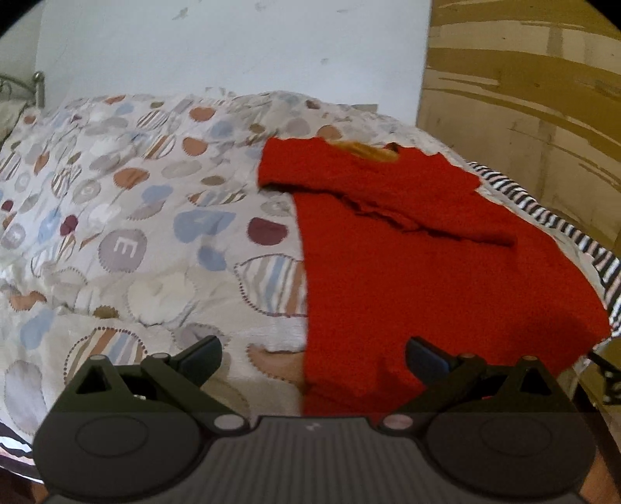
Question: Tell me the distance between the camera and the patterned bedspread at pixel (128, 217). (Unit: mm)
Answer: 295 millimetres

Question: Pixel (332, 295) is how far from the camera (mm)?
Answer: 226 millimetres

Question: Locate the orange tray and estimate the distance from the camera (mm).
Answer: I can't tell, because I don't see any orange tray.

Question: Work out how far the white wall at pixel (233, 47) is from the camera's viewpoint. (Unit: mm)
Answer: 1091 millimetres

